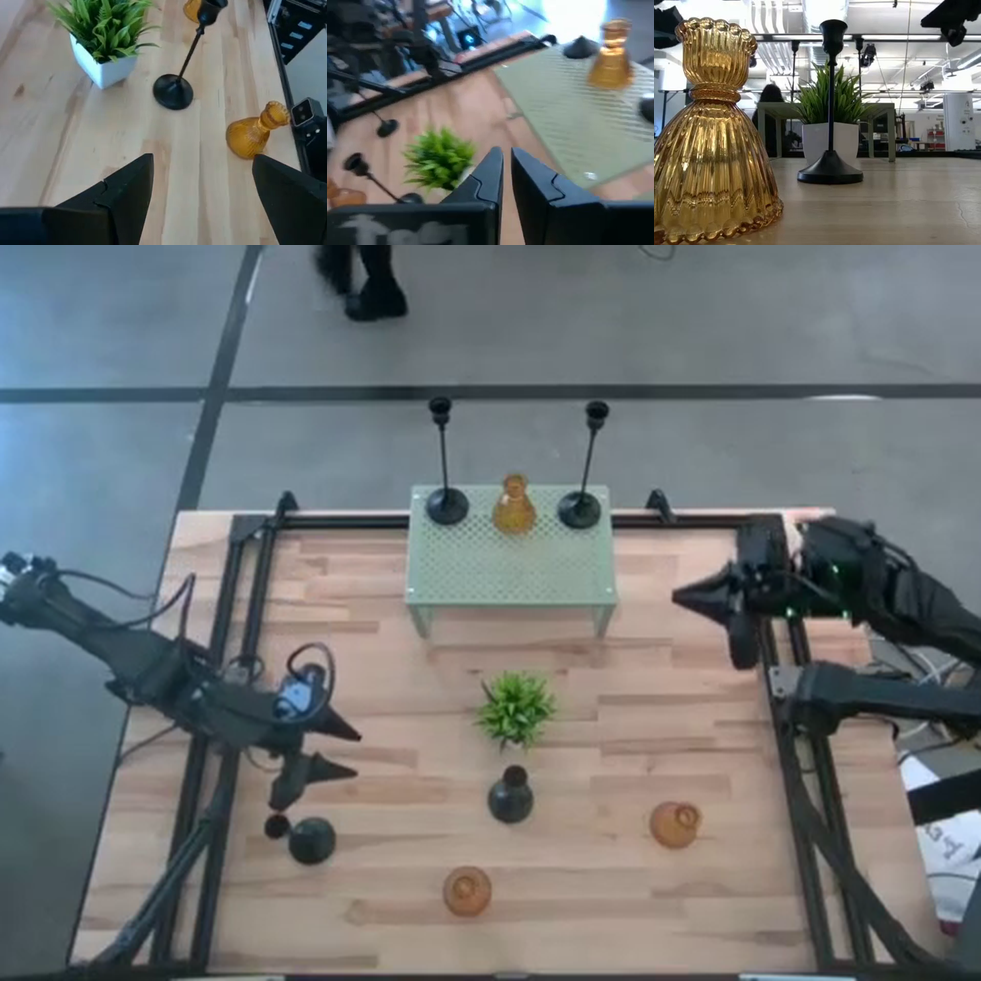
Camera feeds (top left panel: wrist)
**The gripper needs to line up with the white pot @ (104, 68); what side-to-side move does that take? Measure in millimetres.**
113 mm to the left

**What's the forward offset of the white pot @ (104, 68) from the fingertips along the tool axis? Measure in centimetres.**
~19.2 cm

